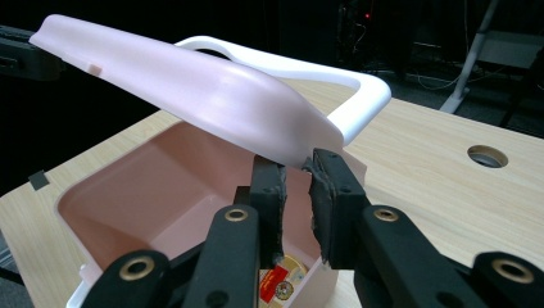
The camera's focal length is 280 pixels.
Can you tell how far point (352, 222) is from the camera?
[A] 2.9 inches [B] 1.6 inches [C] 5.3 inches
A
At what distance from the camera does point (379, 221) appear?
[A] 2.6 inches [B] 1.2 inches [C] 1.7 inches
A
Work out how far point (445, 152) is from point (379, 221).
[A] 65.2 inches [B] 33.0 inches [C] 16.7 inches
C
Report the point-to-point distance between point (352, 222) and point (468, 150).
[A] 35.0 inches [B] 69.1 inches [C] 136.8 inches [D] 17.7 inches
D
